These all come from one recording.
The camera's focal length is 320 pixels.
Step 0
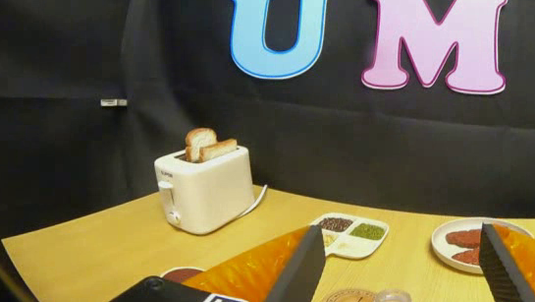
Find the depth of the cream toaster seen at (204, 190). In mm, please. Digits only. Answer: 639
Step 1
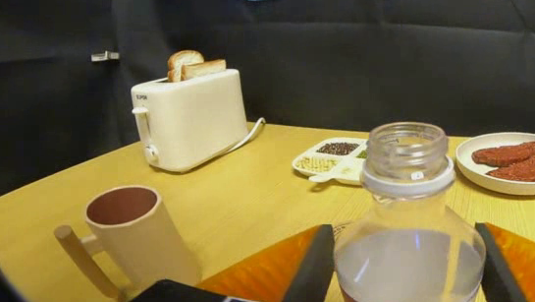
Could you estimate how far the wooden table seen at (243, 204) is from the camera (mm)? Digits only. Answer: 449
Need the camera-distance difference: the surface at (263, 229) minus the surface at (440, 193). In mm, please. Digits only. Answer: 281
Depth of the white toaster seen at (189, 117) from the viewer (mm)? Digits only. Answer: 554
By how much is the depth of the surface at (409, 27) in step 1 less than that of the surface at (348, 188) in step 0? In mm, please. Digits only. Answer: 260
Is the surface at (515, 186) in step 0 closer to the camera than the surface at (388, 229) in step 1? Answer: No
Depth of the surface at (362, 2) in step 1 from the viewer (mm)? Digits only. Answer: 589
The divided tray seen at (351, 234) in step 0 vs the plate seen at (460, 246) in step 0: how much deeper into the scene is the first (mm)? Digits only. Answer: 112
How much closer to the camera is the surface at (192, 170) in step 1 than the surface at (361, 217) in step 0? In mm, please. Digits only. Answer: 97
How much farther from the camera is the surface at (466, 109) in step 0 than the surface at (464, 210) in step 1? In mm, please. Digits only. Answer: 279
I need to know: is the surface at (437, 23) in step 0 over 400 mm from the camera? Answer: Yes
